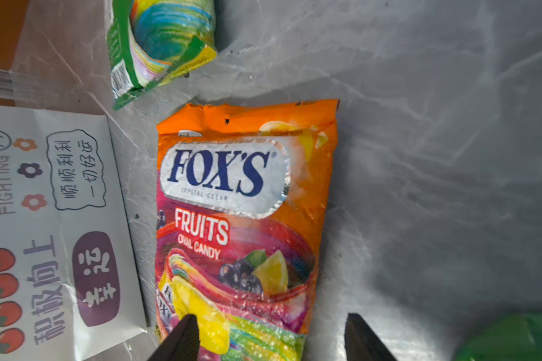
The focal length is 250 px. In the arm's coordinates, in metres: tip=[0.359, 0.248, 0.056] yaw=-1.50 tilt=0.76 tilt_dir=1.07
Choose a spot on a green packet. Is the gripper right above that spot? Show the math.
Green packet: pixel (160, 9)
Where the gripper would land: (287, 310)
Gap right in the image ≈ -0.084 m
Gap up in the image ≈ 0.139 m
Image right, in the arm's axes = (cos(yaw), sin(yaw)) = (cos(-1.50), sin(-1.50)) = (0.071, -0.997)
Image up, in the arm's axes = (-sin(yaw), cos(yaw)) = (0.997, 0.071)
Move = gap right × image right + gap up × image up = -0.084 × (0.071, -0.997) + 0.139 × (0.997, 0.071) = (0.133, 0.094) m
Goal = tip + move = (0.359, 0.248) + (0.133, 0.094) = (0.492, 0.342) m
Length of the move = √(0.133² + 0.094²) = 0.163 m
Lined up (within 0.02 m)? 0.163 ≥ 0.02, so no
